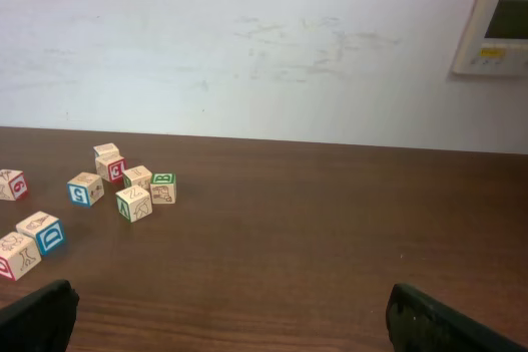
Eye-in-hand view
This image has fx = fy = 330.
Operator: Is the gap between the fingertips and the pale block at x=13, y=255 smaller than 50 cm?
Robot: yes
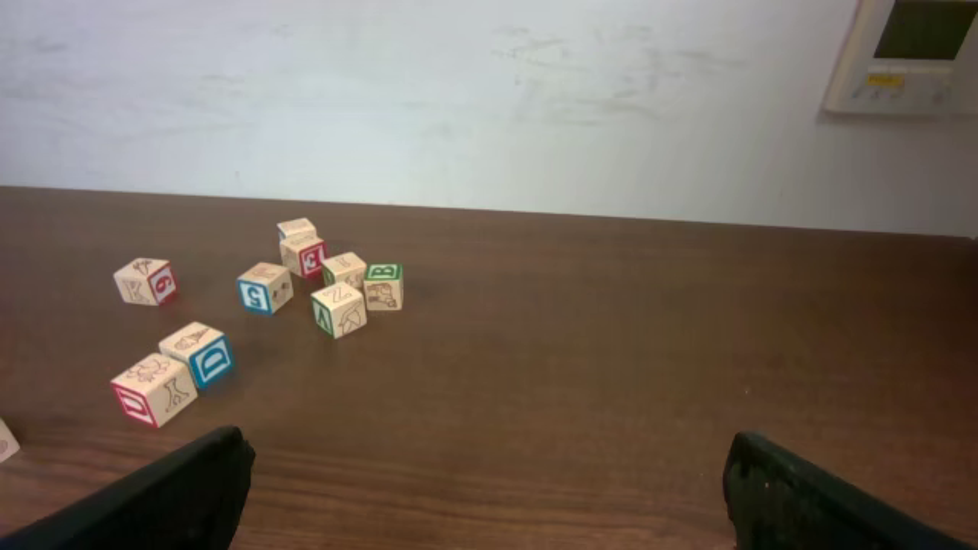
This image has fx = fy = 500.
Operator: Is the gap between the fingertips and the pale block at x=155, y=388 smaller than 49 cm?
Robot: yes
